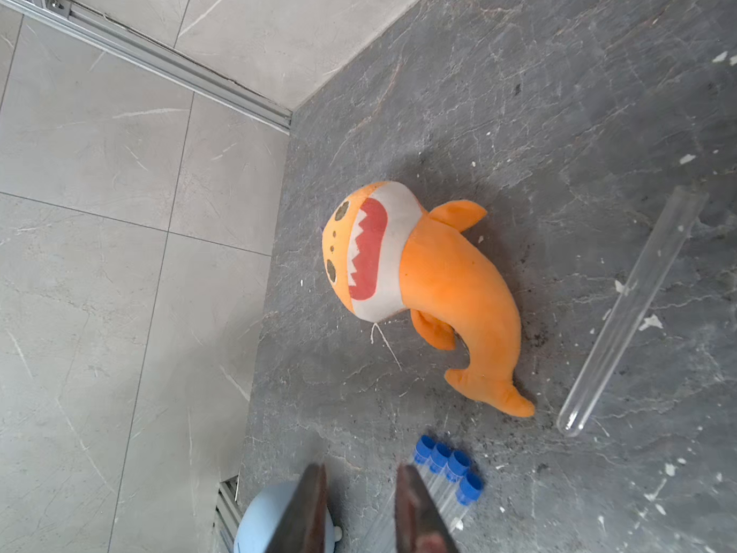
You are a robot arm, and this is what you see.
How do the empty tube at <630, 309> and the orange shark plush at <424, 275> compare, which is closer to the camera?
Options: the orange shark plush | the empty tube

the empty tube

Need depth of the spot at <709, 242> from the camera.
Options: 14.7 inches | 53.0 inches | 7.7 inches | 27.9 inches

7.7 inches

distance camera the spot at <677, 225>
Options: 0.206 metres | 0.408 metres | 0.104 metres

0.206 metres

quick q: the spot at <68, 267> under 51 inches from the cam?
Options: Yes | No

Yes

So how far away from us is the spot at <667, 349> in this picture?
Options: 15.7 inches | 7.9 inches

7.9 inches

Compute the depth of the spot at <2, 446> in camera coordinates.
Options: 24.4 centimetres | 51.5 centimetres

51.5 centimetres

